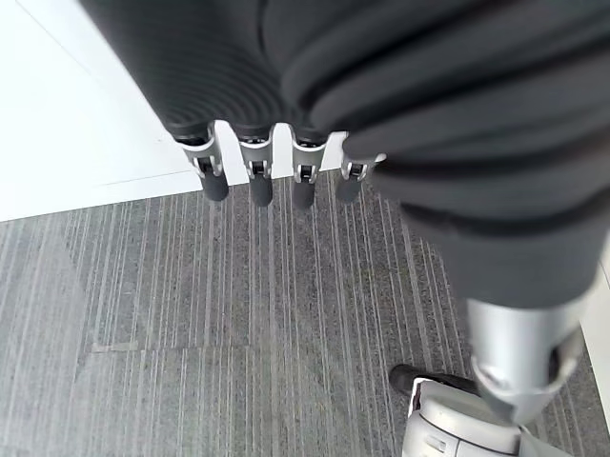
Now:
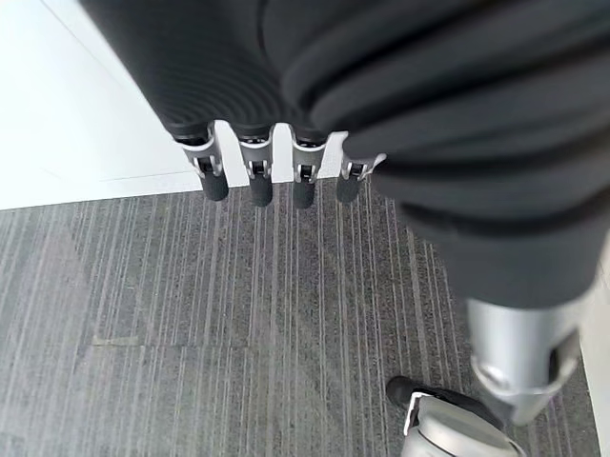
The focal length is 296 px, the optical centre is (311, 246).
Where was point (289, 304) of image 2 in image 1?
[287, 299]
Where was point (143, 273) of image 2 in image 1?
[140, 278]
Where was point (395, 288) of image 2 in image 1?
[392, 277]
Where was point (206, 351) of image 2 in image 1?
[207, 352]
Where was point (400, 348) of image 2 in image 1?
[401, 337]
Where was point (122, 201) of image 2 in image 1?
[115, 207]
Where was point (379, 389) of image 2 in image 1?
[382, 379]
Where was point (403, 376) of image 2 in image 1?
[405, 364]
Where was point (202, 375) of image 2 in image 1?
[204, 376]
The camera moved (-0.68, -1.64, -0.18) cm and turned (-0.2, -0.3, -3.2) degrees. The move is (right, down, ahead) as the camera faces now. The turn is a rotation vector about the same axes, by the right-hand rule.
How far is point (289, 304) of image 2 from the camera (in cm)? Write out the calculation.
Match in image 1: (287, 299)
Lens distortion: small
Corrected for the turn = (287, 299) rotated by (0.2, 0.3, 3.2) degrees = (286, 297)
Parallax in y = 297 - 304 = -7 px, too small to triangulate
Depth by eye ≈ 67.3 cm
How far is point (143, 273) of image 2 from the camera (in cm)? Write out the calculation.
Match in image 1: (140, 278)
Lens distortion: small
Corrected for the turn = (140, 278) rotated by (0.2, 0.3, 3.2) degrees = (141, 267)
Parallax in y = 267 - 273 = -6 px, too small to triangulate
Depth by eye ≈ 76.2 cm
